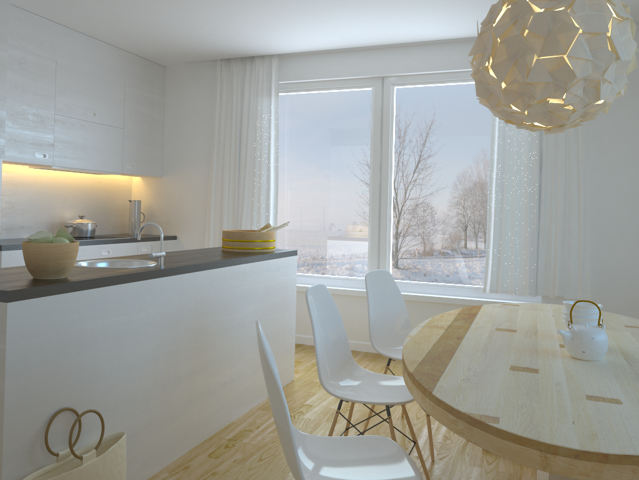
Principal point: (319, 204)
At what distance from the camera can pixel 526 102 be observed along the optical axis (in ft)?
7.04

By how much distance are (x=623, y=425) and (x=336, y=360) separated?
139 cm

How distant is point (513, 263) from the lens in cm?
437

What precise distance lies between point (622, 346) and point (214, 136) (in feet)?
13.5

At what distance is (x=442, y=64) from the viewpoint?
4729 millimetres

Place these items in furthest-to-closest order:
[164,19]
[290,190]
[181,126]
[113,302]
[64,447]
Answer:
[181,126], [290,190], [164,19], [113,302], [64,447]

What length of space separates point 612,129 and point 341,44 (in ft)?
7.52

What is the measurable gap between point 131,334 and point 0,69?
8.01ft

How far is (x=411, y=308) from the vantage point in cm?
478

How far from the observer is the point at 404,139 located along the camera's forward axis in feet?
16.2

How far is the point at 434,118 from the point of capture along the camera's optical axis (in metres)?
4.84

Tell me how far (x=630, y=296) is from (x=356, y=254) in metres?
2.21

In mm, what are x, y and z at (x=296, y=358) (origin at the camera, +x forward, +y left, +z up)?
(4637, 196, -1285)

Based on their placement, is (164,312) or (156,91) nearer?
(164,312)

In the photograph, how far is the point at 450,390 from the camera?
5.29ft

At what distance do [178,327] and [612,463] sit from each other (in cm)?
201

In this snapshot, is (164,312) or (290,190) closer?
(164,312)

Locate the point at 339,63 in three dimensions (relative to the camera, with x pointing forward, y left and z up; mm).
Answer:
(5067, -186, 1298)

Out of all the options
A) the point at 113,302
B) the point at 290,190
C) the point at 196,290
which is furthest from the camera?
the point at 290,190

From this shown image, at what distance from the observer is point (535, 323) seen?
8.72ft

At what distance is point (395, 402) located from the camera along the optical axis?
7.30 feet

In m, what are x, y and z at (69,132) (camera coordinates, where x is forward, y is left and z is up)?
(4.60, 2.08, 0.61)

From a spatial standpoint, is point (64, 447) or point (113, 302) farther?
point (113, 302)
